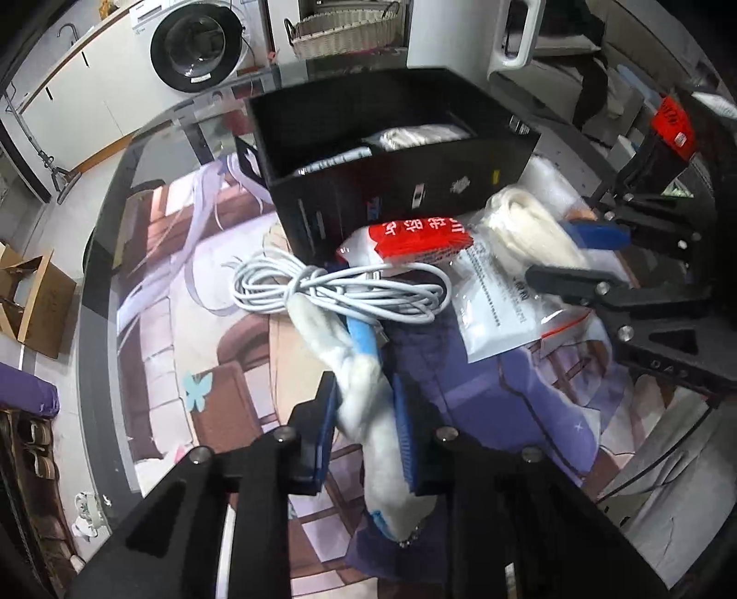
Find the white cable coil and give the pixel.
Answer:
(341, 288)

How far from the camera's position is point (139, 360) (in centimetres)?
15.0

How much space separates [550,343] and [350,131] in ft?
0.745

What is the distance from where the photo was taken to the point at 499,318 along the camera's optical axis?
0.159 m

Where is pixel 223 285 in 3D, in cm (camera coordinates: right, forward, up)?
(-9.6, 17.3, 1.4)

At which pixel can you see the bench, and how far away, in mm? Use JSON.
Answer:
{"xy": [184, 323], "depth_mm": 162}

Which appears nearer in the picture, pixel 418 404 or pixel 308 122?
pixel 418 404

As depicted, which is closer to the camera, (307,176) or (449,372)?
(307,176)

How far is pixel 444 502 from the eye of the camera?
122 millimetres

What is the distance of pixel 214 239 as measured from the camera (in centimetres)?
18.8

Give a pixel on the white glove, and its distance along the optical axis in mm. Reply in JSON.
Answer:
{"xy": [364, 383], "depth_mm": 113}

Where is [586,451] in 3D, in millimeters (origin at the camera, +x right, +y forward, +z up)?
(146, 126, -96)

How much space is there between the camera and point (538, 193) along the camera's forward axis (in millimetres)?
174

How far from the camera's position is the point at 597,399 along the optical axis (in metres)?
0.139

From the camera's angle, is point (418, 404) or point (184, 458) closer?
point (184, 458)

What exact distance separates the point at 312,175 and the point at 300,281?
0.174 feet

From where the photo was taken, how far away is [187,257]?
0.182m

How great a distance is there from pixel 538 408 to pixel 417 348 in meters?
0.086

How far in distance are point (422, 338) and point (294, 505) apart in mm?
120

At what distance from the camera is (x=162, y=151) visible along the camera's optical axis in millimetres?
960
